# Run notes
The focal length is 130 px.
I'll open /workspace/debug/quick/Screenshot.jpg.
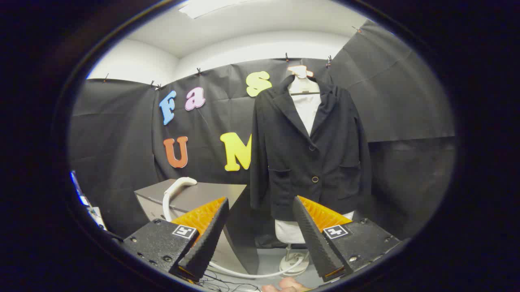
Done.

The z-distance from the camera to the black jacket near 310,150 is 427 mm.
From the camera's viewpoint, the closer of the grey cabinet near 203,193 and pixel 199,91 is the grey cabinet near 203,193.
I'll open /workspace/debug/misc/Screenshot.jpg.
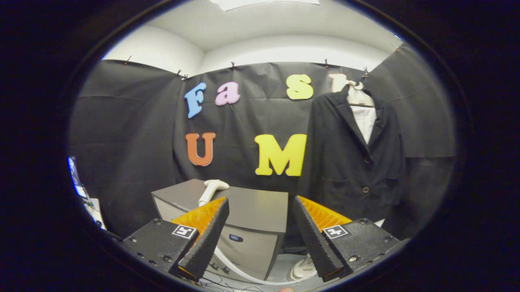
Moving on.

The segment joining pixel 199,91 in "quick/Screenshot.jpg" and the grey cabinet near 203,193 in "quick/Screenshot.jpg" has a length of 962 mm.
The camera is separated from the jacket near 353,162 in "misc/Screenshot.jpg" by 384 mm.
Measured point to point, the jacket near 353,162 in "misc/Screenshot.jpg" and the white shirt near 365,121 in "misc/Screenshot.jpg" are 188 mm apart.
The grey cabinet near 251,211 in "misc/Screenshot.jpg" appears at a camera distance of 375 mm.
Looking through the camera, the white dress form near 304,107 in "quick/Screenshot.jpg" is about 458 mm away.
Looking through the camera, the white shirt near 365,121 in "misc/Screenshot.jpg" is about 378 mm away.
